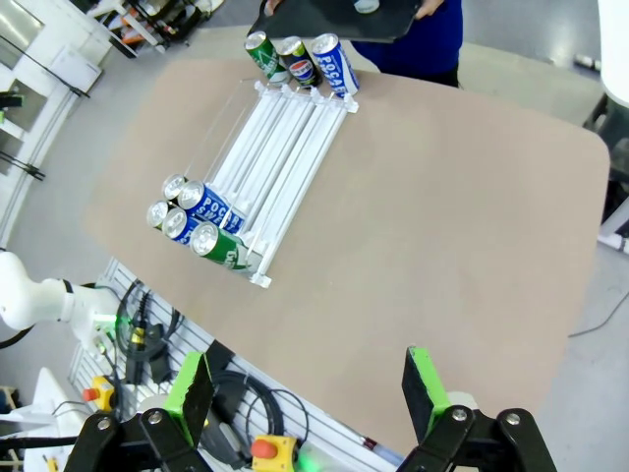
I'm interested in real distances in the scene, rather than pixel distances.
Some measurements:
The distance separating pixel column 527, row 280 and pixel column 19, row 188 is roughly 463.2 centimetres.
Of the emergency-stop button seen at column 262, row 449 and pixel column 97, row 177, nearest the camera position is the emergency-stop button seen at column 262, row 449.
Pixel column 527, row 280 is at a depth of 45.3 centimetres.
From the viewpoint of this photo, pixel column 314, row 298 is 56.9 centimetres away.
